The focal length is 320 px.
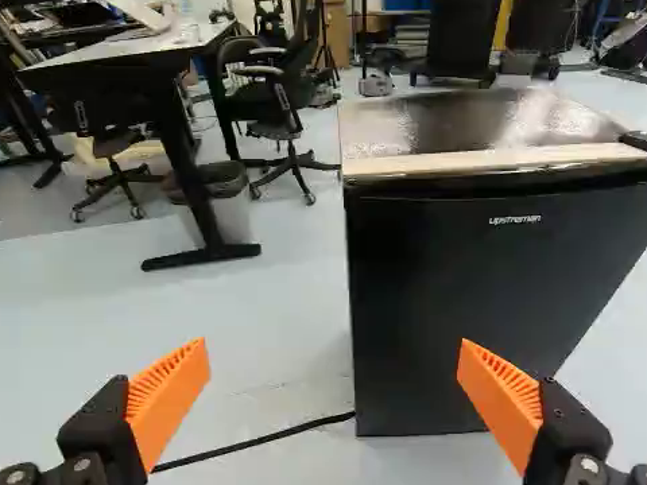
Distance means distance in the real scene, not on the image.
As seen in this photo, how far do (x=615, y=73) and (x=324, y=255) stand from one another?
15.800 feet

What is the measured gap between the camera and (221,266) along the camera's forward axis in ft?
4.828

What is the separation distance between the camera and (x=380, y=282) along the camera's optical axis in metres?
0.512

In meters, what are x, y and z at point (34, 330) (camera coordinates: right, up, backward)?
(-1.083, -0.332, -1.200)

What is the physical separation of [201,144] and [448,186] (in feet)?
9.861

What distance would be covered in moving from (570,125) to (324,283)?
3.172 feet

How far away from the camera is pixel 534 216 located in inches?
17.12

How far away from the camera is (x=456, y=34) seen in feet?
11.303

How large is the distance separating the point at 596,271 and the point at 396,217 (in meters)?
0.352

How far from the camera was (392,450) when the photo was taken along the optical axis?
767 mm

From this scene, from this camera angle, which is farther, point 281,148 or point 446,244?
point 281,148

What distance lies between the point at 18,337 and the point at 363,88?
3684 mm

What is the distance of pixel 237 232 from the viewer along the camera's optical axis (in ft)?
5.007

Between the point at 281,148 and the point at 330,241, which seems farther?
the point at 281,148

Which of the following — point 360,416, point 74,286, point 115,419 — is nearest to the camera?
point 115,419

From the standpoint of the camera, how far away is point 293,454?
77.7cm

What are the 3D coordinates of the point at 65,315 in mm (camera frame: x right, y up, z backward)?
(-1005, -289, -1256)

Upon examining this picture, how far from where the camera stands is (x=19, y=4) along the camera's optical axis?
147.2 centimetres

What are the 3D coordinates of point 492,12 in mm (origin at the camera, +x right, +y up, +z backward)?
(1624, 2192, -3211)

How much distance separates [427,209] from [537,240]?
17.8cm

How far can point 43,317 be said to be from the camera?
1258mm

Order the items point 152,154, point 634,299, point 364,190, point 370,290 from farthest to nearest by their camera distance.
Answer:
point 152,154 > point 634,299 > point 370,290 > point 364,190

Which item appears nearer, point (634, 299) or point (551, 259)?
point (551, 259)
